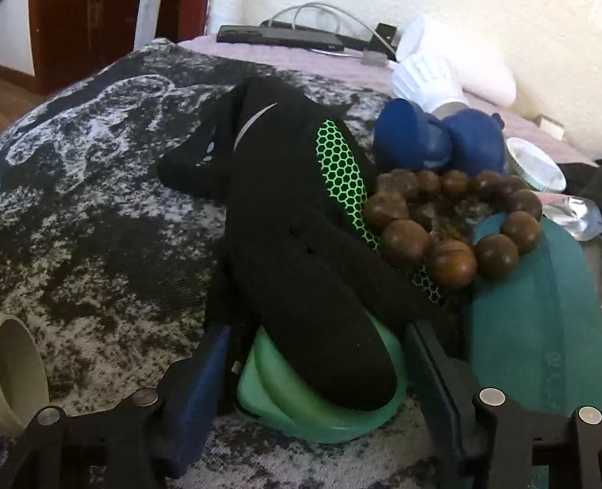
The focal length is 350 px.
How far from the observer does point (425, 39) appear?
36.2 cm

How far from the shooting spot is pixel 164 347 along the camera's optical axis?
125 mm

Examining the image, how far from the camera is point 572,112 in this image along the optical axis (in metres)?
0.407

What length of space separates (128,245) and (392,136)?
15.9 centimetres

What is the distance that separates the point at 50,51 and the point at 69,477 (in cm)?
160.2

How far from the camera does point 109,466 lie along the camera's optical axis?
0.160ft

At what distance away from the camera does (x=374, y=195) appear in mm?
156

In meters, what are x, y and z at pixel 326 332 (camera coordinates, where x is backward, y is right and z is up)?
(-0.099, 0.007, -0.025)

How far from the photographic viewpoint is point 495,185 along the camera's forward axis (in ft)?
0.519

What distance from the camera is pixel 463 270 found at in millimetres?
121

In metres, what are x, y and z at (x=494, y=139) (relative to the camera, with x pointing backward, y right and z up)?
(-0.208, 0.131, 0.072)

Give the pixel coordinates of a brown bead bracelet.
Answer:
[450,222]

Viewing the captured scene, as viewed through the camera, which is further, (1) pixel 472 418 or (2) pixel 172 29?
(2) pixel 172 29

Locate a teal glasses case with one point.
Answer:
(545, 331)

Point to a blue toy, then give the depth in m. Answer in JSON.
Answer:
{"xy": [435, 136], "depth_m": 0.203}

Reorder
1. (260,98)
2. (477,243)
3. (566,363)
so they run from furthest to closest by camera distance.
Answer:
1. (260,98)
2. (477,243)
3. (566,363)

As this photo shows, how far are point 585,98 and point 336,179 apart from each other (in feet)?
1.709

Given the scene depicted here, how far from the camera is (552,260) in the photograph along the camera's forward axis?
132 mm

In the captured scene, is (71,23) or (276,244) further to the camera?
(71,23)

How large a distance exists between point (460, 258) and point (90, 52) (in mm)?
1608

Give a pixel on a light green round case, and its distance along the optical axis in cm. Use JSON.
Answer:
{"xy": [322, 407], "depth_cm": 10.0}
